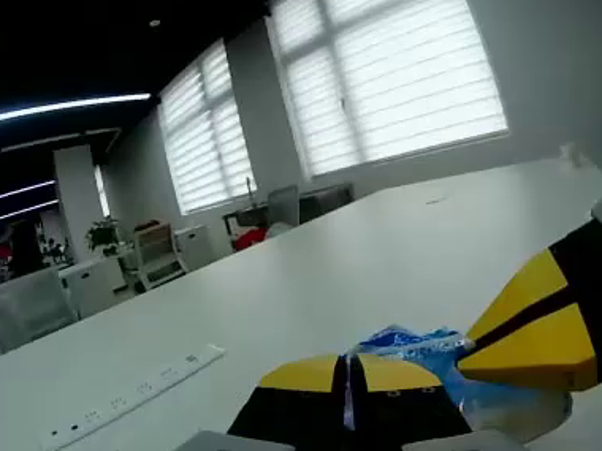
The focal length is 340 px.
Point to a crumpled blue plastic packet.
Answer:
(414,348)

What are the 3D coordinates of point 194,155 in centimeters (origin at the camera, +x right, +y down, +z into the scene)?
(-138.8, -85.8, 409.1)

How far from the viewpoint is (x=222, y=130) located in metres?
3.617

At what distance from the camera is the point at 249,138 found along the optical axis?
3.325m

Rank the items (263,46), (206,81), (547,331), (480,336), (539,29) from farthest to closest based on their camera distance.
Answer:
(206,81) > (263,46) > (539,29) > (480,336) > (547,331)

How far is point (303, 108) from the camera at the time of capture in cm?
281.2

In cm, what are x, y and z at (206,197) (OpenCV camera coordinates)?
(-119.1, -33.9, 410.3)

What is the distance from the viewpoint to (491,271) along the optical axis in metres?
0.399

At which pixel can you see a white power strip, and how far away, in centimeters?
(125, 397), 34.1 centimeters

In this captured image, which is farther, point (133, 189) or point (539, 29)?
point (133, 189)

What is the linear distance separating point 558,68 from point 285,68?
2.258m

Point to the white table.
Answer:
(331, 272)

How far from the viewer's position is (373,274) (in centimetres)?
55.5

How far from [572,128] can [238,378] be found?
2188 millimetres

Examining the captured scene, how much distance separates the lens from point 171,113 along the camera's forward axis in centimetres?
424.7

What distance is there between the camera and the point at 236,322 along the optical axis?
520 mm

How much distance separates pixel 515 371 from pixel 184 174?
4618 millimetres

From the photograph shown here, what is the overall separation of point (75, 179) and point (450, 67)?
19.121ft

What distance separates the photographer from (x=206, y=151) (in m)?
3.896

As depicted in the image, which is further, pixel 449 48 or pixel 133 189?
pixel 133 189
